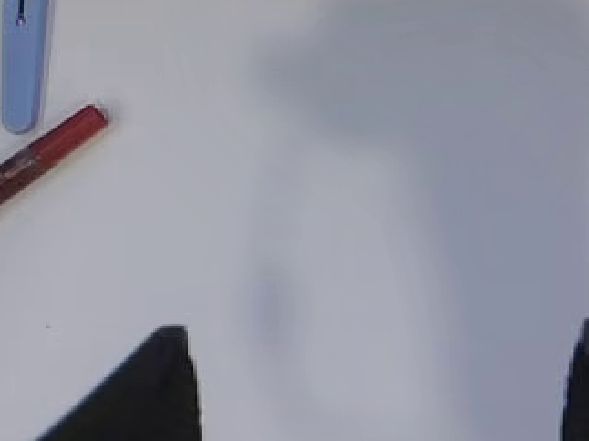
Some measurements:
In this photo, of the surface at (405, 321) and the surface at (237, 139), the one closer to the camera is the surface at (405, 321).
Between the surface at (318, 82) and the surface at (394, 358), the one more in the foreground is the surface at (394, 358).
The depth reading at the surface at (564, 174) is 13 cm.
